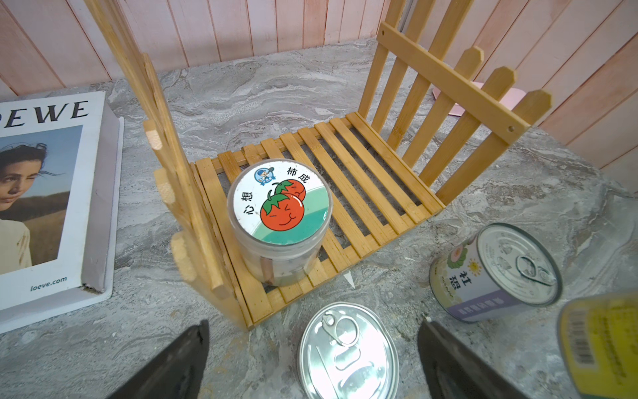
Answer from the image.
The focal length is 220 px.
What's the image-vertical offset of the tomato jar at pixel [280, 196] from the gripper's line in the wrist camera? 0.5 inches up
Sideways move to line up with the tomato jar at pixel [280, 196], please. 1.0 inches to the left
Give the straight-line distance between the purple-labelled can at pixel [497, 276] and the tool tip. 7.4 inches
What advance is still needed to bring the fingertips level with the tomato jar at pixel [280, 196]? 3.8 inches
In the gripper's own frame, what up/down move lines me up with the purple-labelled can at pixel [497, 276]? 2.1 inches down
